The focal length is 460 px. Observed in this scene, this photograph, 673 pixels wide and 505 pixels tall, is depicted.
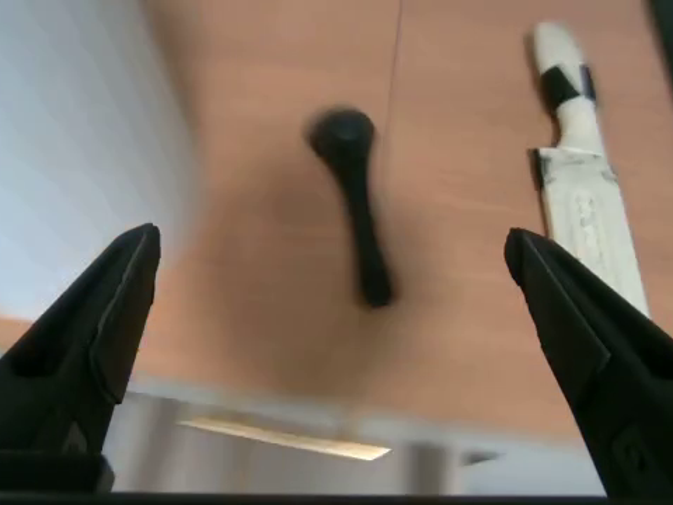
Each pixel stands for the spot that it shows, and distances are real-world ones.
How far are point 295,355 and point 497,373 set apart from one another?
9.9cm

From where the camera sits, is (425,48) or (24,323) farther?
(425,48)

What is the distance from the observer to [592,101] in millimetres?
329

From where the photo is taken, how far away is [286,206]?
277mm

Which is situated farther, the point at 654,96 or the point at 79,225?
the point at 654,96

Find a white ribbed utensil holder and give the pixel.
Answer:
[10,126]

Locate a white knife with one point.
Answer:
(585, 183)

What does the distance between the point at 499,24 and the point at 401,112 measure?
14.4 centimetres

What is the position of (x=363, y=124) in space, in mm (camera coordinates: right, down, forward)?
(18, -86, 309)

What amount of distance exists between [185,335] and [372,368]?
96 mm

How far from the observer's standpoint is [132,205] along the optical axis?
240 mm

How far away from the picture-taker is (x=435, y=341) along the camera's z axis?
0.780ft

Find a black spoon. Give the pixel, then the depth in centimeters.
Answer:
[356,211], 27.8 centimeters

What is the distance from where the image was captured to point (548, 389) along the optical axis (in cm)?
22.8

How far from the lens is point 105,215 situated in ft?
0.741

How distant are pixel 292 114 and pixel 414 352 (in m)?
0.184

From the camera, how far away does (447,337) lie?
23.9 centimetres

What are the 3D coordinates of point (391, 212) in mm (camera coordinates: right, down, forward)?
(33, -24, 279)

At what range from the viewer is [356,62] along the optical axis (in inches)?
13.98
